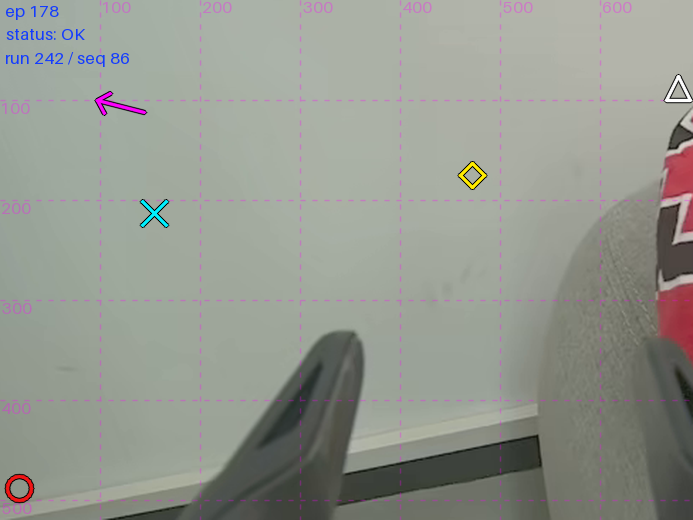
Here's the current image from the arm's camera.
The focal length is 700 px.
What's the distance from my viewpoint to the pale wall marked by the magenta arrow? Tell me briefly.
Around 0.452 metres.
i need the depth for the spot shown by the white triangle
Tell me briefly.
0.420 metres, roughly.
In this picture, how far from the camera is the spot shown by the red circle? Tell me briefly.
It's roughly 0.620 metres from the lens.
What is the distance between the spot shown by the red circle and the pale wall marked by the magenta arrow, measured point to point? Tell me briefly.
Estimated: 0.350 metres.
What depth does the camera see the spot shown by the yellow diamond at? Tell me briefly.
I'd estimate 0.460 metres.
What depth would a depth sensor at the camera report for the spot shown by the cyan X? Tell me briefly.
About 0.487 metres.
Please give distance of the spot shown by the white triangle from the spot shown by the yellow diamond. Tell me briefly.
Roughly 0.146 metres in a straight line.
